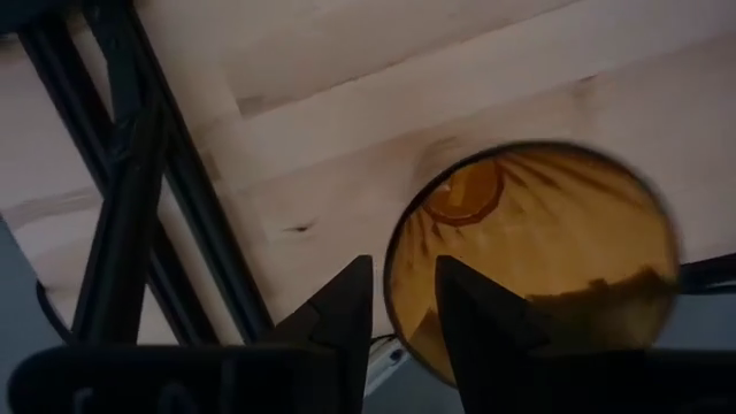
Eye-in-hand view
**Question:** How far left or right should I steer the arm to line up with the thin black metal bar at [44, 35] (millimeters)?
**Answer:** Left: 234 millimeters

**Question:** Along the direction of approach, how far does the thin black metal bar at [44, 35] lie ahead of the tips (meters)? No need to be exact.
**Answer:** ~0.18 meters

